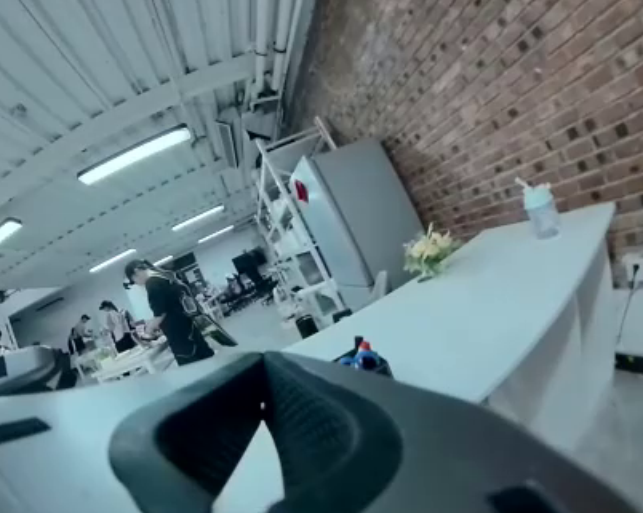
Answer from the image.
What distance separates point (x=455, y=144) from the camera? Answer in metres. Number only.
1.153
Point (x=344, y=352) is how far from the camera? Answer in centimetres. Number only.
69.7
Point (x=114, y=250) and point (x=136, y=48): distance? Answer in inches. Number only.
147.0
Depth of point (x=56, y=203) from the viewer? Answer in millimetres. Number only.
1902
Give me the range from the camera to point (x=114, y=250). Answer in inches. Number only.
134.7
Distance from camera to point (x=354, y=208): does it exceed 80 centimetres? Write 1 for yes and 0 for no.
1
